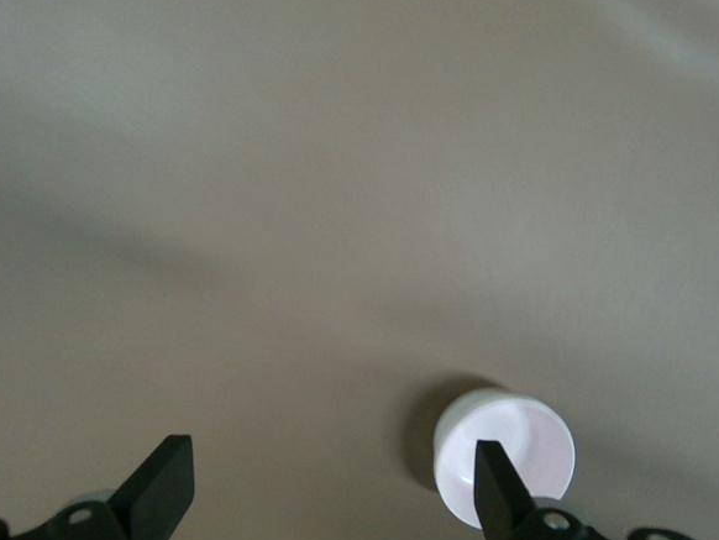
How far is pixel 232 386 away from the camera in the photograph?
0.399 m

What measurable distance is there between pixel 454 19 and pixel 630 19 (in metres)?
0.147

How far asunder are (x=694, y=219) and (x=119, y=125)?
0.487m

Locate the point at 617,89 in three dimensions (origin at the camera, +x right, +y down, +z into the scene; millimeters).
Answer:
(214, -149, 396)

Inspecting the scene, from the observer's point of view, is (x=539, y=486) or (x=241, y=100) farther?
(x=539, y=486)

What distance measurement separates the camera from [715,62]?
15.80 inches

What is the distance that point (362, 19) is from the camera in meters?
0.369

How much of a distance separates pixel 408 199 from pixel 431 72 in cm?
10.0

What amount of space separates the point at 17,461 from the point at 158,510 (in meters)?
0.360

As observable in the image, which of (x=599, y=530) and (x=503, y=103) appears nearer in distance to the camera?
(x=503, y=103)

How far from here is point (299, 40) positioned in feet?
1.201

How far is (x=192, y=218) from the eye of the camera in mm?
377

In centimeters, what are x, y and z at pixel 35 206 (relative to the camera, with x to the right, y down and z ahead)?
(-24.6, -4.8, 36.4)

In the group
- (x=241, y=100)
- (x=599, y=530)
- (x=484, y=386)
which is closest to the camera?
(x=241, y=100)

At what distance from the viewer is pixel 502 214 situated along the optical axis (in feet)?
1.321

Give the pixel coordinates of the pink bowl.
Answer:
(529,444)

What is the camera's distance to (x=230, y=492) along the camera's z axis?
0.411m

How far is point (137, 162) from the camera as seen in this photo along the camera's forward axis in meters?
0.367
